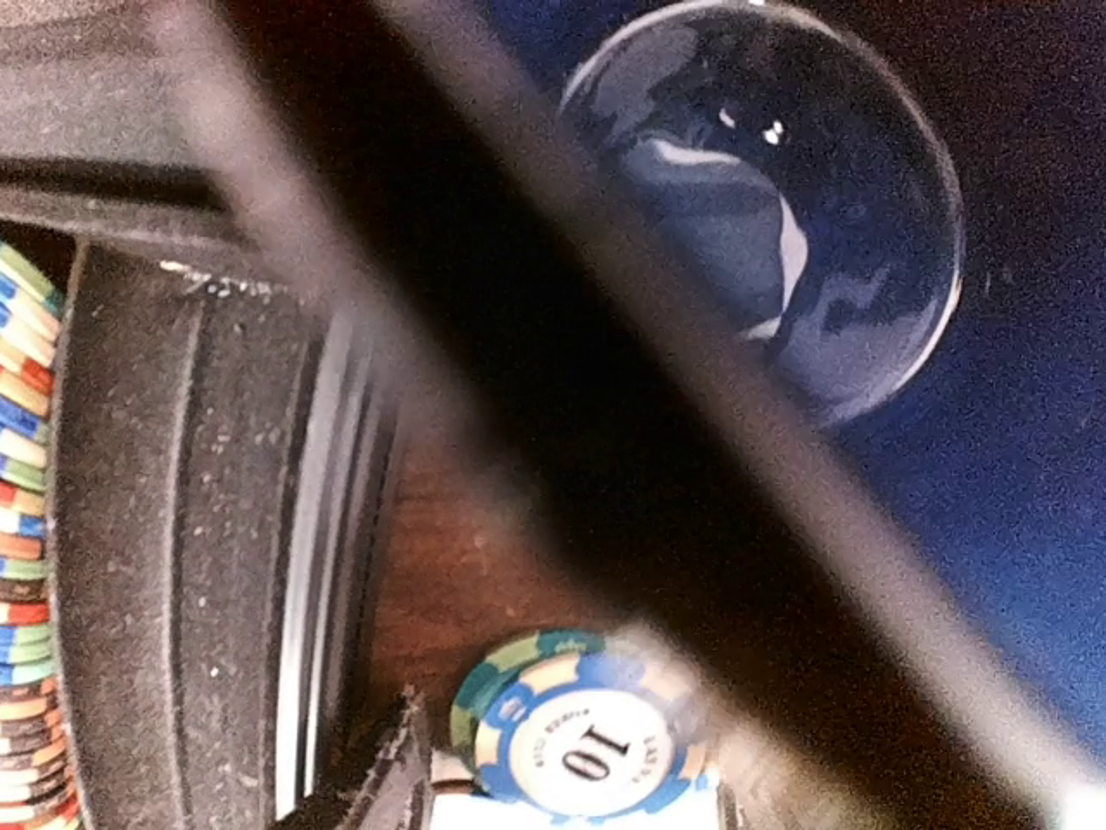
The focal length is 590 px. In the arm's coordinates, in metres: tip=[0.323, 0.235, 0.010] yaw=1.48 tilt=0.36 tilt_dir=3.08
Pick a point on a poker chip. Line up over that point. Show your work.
Poker chip: pixel (593, 739)
Where the gripper would land: (571, 725)
Gap right in the image ~ 0.004 m
Gap up in the image ~ -0.003 m
Image right, in the arm's axes = (cos(yaw), sin(yaw)) = (cos(1.48), sin(1.48)) = (0.091, 0.996)
Image up, in the arm's axes = (-sin(yaw), cos(yaw)) = (-0.996, 0.091)
Move = gap right * image right + gap up * image up = 0.004 * (0.091, 0.996) + (-0.003) * (-0.996, 0.091) = (0.003, 0.004) m
Goal = tip + move = (0.323, 0.235) + (0.003, 0.004) = (0.326, 0.239) m
Length of the move = sqrt(0.003**2 + 0.004**2) = 0.005 m
Lined up before moving (within 0.02 m)? 0.005 < 0.02, so yes
